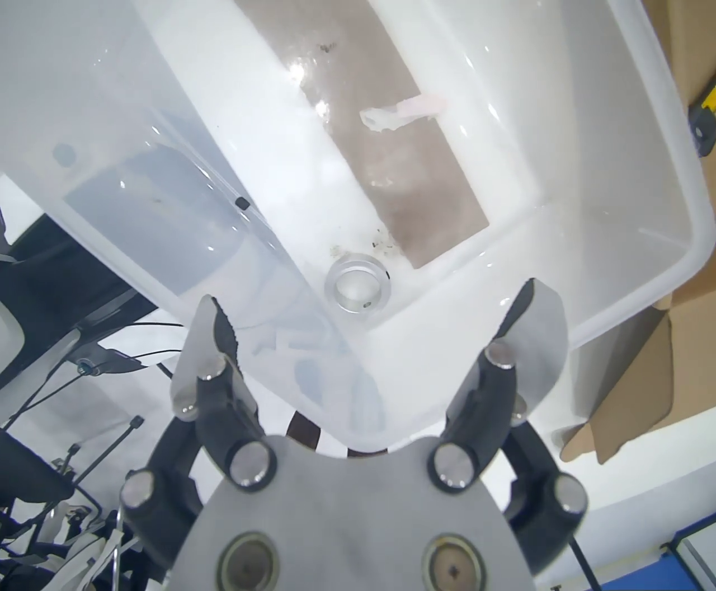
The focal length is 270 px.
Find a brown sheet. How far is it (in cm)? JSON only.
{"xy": [391, 167], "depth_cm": 17.6}
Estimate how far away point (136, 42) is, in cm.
14.5
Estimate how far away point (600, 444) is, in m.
0.251
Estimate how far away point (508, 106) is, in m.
0.159
